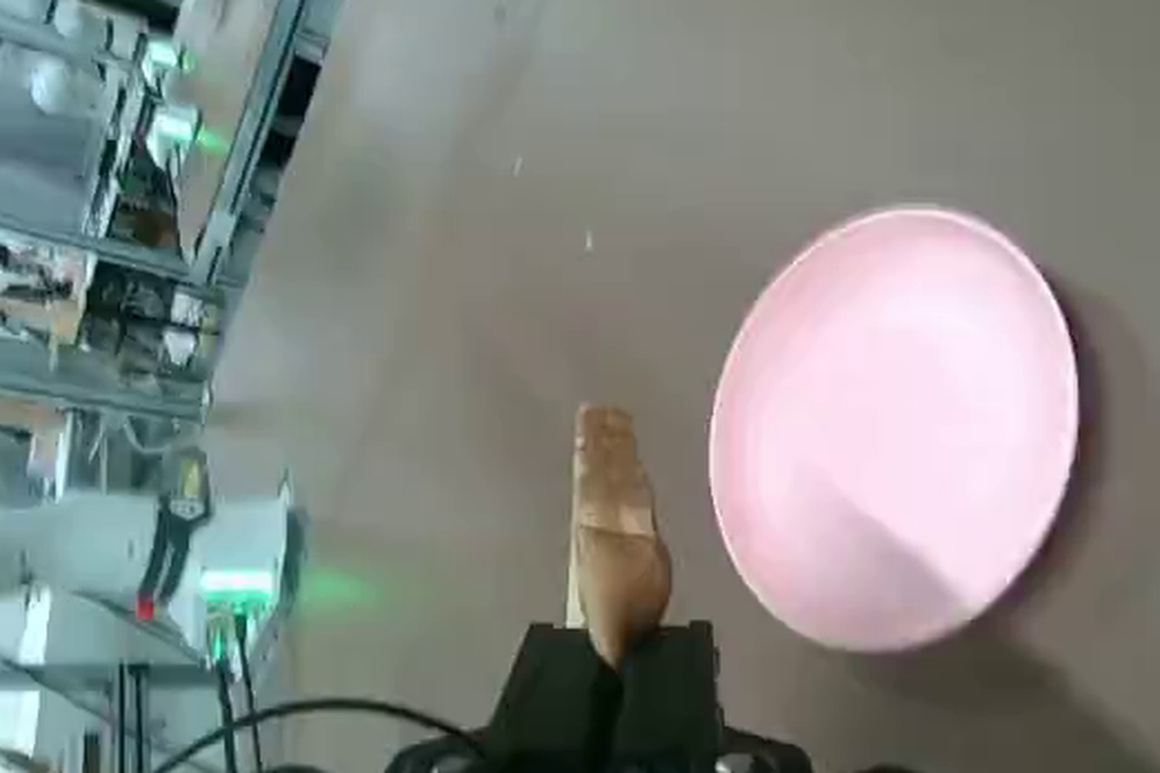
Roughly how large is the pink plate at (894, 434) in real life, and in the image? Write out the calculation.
True size: about 19.6 cm
Edges: (894, 209), (894, 649)
Size in pixels = 649 - 209 = 440 px
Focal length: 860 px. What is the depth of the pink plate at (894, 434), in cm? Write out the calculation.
Depth = focal length * true size / size in pixels = 860 * 19.6 / 440 = 38.3 cm
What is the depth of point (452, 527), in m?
0.740
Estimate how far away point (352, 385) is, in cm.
101.9
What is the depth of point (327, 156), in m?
1.340
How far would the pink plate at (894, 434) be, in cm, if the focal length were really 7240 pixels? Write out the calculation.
Depth = focal length * true size / size in pixels = 7240 * 19.6 / 440 = 322.5 cm
